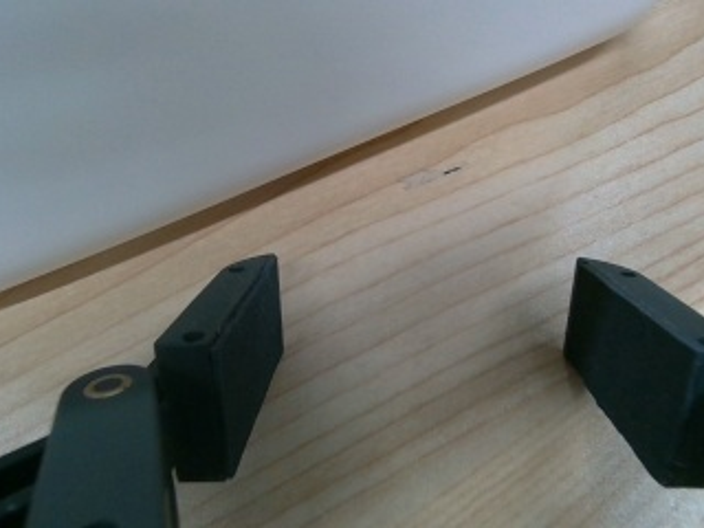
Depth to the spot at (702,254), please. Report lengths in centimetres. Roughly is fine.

12

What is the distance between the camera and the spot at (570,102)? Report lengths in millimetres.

143

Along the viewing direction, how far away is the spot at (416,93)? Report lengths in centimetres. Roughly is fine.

12

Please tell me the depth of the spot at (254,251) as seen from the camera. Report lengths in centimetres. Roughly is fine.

12

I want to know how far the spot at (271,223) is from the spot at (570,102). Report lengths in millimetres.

98

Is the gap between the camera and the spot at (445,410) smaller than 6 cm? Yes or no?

no

